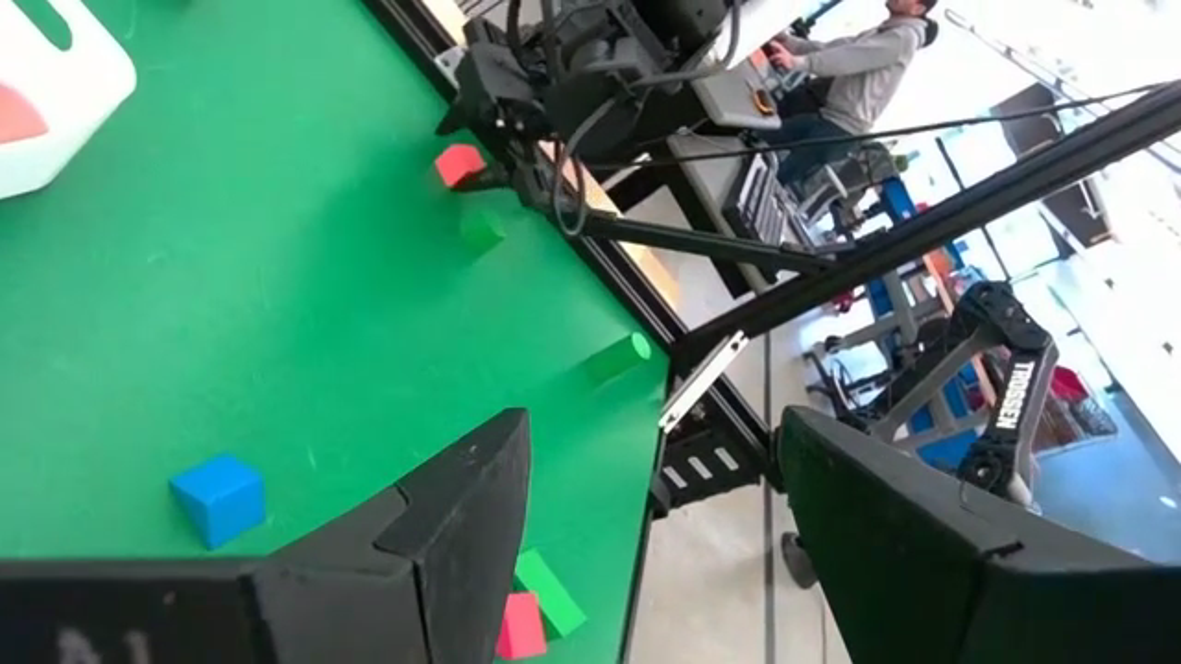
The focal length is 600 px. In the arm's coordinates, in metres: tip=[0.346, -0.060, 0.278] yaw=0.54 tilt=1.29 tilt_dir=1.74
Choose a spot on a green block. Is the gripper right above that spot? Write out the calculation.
Green block: pixel (536, 580)
Spot straight below the gripper: below the picture
Error right in the picture ≈ 0.221 m
Error up in the picture ≈ 0.106 m
Picture right, in the arm's axes = (cos(yaw), sin(yaw)) = (cos(0.54), sin(0.54)) = (0.858, 0.514)
Picture up, in the arm's axes = (-sin(yaw), cos(yaw)) = (-0.514, 0.858)
Move = error right × picture right + error up × picture up = 0.221 × (0.858, 0.514) + 0.106 × (-0.514, 0.858) = (0.135, 0.205) m
Target = tip + move = (0.346, -0.060) + (0.135, 0.205) = (0.481, 0.145) m
Length of the move = √(0.135² + 0.205²) = 0.245 m
Lined up (within 0.02 m)? 0.245 ≥ 0.02, so no
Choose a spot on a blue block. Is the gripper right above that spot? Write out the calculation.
Blue block: pixel (218, 487)
Spot straight below the gripper: below the picture
Error right in the picture ≈ 0.005 m
Error up in the picture ≈ 0.087 m
Picture right, in the arm's axes = (cos(yaw), sin(yaw)) = (cos(0.54), sin(0.54)) = (0.858, 0.514)
Picture up, in the arm's axes = (-sin(yaw), cos(yaw)) = (-0.514, 0.858)
Move = error right × picture right + error up × picture up = 0.005 × (0.858, 0.514) + 0.087 × (-0.514, 0.858) = (-0.040, 0.077) m
Target = tip + move = (0.346, -0.060) + (-0.040, 0.077) = (0.306, 0.017) m
Length of the move = √((-0.040)² + 0.077²) = 0.087 m
Lined up (within 0.02 m)? 0.087 ≥ 0.02, so no
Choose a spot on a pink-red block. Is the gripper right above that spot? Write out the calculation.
Pink-red block: pixel (523, 629)
Spot straight below the gripper: below the picture
Error right in the picture ≈ 0.207 m
Error up in the picture ≈ 0.067 m
Picture right, in the arm's axes = (cos(yaw), sin(yaw)) = (cos(0.54), sin(0.54)) = (0.858, 0.514)
Picture up, in the arm's axes = (-sin(yaw), cos(yaw)) = (-0.514, 0.858)
Move = error right × picture right + error up × picture up = 0.207 × (0.858, 0.514) + 0.067 × (-0.514, 0.858) = (0.143, 0.164) m
Target = tip + move = (0.346, -0.060) + (0.143, 0.164) = (0.489, 0.104) m
Length of the move = √(0.143² + 0.164²) = 0.218 m
Lined up (within 0.02 m)? 0.218 ≥ 0.02, so no
